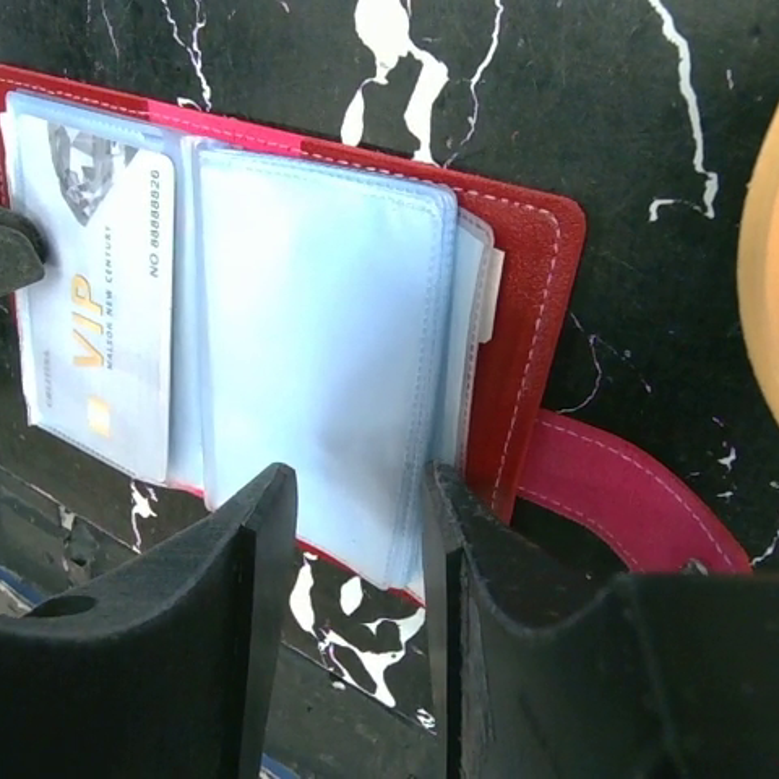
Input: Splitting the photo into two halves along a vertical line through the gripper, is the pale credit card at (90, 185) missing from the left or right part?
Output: right
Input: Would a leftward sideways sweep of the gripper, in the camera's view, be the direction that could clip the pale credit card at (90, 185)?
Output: yes
